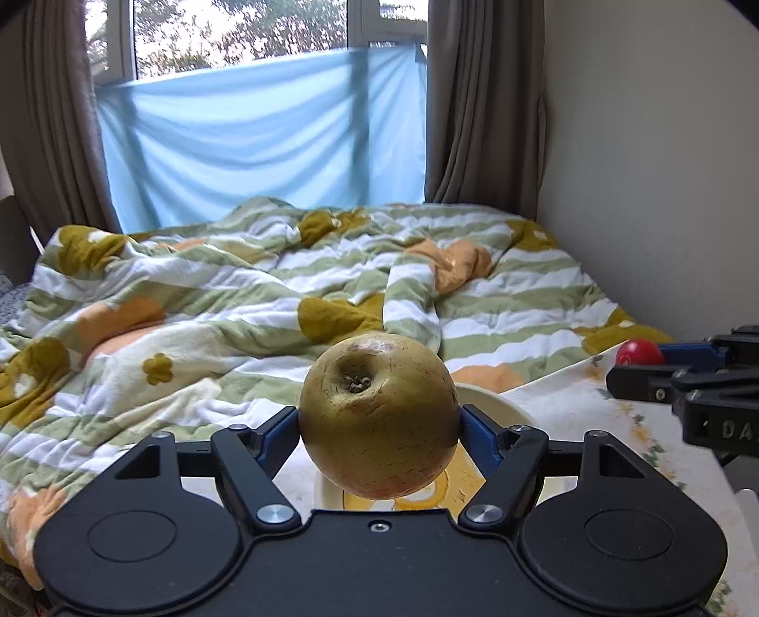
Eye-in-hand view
A grasp on the big yellow pear requires a jaw opening of about 5.9 cm.
